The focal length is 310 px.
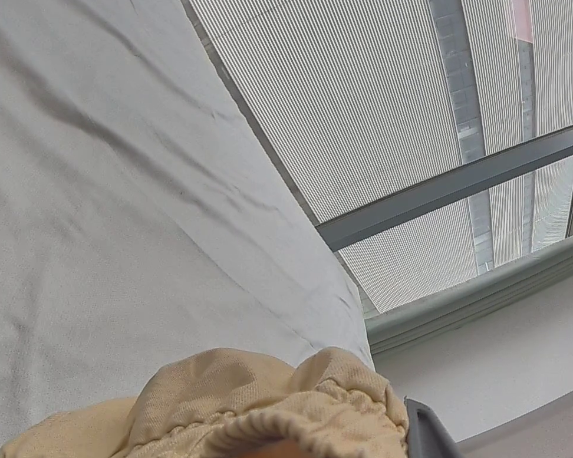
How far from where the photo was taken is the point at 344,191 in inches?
58.89

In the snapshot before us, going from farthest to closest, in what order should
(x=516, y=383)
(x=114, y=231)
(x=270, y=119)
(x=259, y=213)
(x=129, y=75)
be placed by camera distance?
1. (x=516, y=383)
2. (x=270, y=119)
3. (x=259, y=213)
4. (x=129, y=75)
5. (x=114, y=231)

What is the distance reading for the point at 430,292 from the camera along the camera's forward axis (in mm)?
1832

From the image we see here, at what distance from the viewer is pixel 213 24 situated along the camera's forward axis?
1021 millimetres

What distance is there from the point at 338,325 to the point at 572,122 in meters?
1.697

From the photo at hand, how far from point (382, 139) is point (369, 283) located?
870 mm

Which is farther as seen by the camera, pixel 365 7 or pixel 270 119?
pixel 270 119

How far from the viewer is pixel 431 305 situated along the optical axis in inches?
68.39

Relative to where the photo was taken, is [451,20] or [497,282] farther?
[497,282]

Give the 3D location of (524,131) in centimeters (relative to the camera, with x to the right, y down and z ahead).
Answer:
(119.5, -54.7, 122.8)

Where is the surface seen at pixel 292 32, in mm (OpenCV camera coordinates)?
(-19, -718, 1043)

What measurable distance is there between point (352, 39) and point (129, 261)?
1080mm

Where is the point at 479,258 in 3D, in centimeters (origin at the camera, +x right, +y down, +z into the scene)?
(120.1, 18.3, 165.7)

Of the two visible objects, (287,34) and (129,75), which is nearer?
(129,75)

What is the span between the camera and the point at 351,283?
159.0 cm

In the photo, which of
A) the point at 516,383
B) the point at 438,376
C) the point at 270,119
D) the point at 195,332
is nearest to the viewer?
the point at 195,332

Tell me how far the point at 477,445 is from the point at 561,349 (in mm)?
1003

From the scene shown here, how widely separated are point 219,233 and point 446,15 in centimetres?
115.7

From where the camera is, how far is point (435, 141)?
1.306m

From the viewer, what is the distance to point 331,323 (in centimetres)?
104.4

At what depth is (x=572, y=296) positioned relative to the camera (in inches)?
60.47

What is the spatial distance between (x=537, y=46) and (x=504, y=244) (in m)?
1.209

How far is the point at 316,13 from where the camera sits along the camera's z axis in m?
0.996
